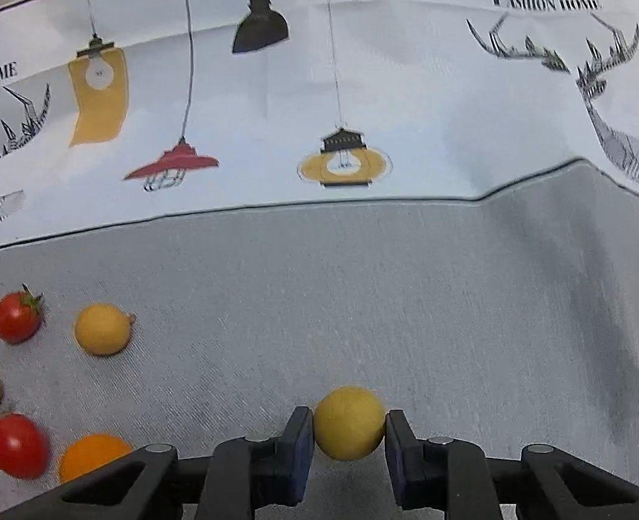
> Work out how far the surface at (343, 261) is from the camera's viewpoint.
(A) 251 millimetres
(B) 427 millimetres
(A) 251 millimetres
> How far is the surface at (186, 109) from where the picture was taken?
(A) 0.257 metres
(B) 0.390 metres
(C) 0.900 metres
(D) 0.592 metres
(B) 0.390 metres
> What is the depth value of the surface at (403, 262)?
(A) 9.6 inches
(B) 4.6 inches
(A) 9.6 inches
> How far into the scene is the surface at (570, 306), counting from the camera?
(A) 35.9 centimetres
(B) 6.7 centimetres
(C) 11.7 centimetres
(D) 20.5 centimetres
(D) 20.5 centimetres
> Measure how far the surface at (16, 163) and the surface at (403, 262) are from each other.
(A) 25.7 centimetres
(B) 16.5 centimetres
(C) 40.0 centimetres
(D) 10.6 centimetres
(C) 40.0 centimetres
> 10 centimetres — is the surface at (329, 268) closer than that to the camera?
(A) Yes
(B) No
(B) No
